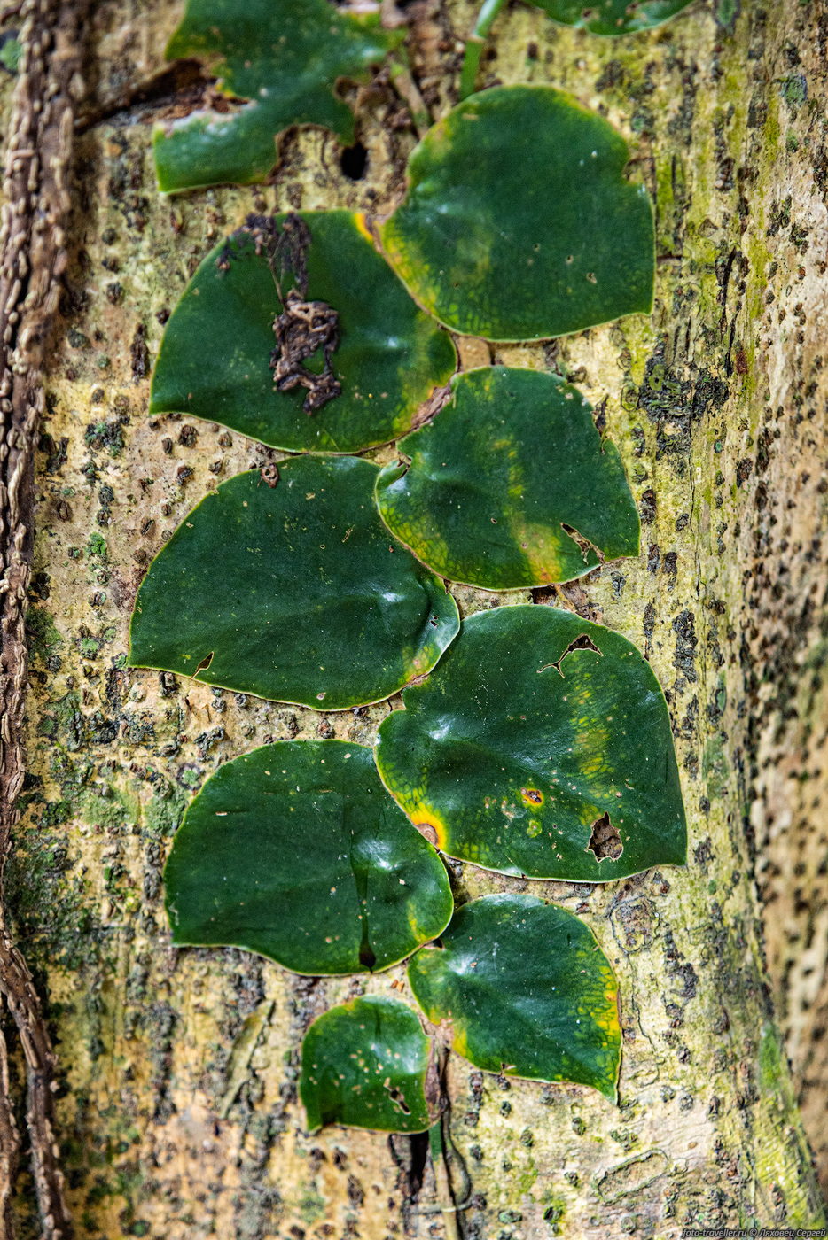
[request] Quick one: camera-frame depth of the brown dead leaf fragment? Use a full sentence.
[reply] From the viewpoint of this photo, the brown dead leaf fragment is 14.9 centimetres away.
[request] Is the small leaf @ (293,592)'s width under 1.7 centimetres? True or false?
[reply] false
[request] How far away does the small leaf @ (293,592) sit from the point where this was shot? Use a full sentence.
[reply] Along the camera's viewing axis, the small leaf @ (293,592) is 14.7 centimetres out.
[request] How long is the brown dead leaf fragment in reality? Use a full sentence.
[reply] The overall length of the brown dead leaf fragment works out to 3.1 centimetres.
